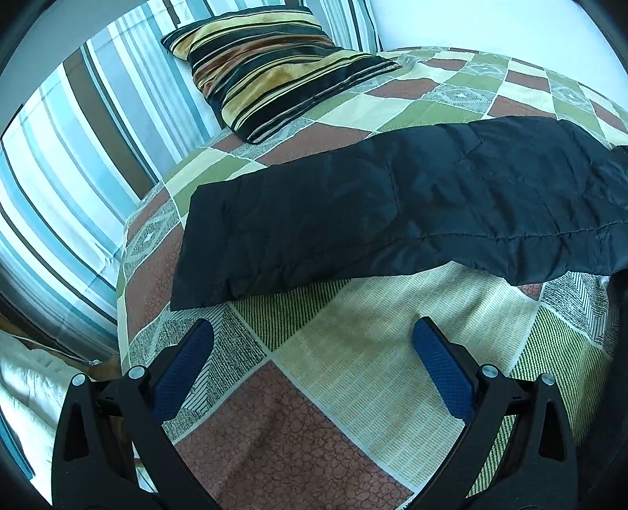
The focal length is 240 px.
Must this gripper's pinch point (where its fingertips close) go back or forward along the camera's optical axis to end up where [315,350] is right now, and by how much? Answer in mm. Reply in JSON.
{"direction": "back", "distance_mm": 21}

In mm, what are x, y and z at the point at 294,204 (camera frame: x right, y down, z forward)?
(-13, -32, 154)

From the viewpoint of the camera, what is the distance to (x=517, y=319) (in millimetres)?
82

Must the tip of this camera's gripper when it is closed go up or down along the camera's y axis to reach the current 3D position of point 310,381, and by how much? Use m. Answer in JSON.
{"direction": "down", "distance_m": 0.024}

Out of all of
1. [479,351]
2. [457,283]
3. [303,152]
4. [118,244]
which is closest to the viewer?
[479,351]

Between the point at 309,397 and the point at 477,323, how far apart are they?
85 mm

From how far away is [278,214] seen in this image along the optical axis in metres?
0.153

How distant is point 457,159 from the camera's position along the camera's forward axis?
13.5 centimetres

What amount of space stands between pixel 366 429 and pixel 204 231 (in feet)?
0.541

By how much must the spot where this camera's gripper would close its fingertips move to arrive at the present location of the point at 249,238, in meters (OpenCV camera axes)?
(-0.042, -0.045, 0.020)

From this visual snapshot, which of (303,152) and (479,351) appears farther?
(303,152)

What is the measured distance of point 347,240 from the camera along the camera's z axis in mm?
118

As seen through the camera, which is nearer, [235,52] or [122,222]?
[235,52]

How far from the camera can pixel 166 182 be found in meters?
0.370

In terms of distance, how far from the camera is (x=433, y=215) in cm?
11.2

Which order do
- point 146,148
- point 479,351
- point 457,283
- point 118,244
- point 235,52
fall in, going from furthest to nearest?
point 118,244
point 146,148
point 235,52
point 457,283
point 479,351

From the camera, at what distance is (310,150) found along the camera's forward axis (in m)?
0.241

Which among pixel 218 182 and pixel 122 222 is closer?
pixel 218 182

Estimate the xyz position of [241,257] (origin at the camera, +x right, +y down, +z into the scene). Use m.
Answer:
(-0.044, 0.003, 0.142)

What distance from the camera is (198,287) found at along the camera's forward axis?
143 mm

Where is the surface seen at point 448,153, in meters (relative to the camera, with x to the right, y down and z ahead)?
(0.094, -0.070, 0.140)

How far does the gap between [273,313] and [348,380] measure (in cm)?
5.5

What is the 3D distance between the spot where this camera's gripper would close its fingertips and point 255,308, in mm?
34

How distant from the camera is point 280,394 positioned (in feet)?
0.325

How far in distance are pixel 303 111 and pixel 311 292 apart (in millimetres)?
319

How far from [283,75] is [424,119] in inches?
9.98

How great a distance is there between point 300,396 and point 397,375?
45 millimetres
